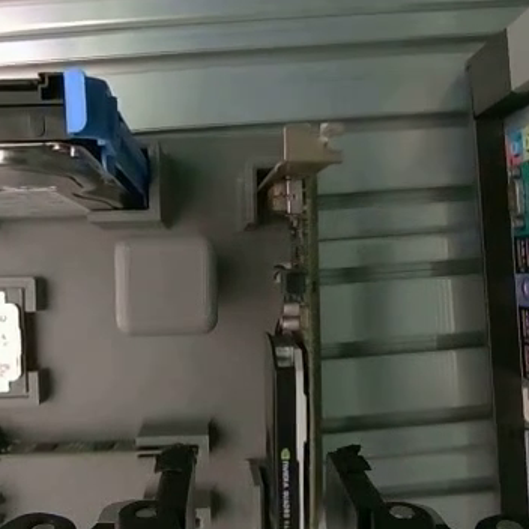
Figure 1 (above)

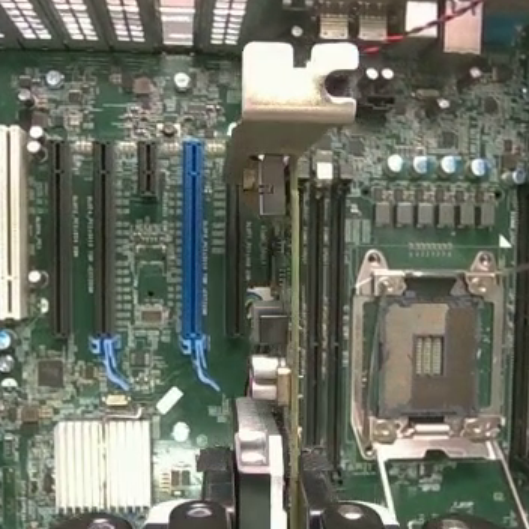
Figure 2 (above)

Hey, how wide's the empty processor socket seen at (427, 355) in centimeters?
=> 7.8 cm.
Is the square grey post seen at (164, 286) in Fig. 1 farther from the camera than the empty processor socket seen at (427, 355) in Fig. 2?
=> No.
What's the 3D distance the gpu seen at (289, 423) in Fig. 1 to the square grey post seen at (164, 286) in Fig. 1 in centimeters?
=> 9.5 cm.
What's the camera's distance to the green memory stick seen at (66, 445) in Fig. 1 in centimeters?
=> 29.9 cm.
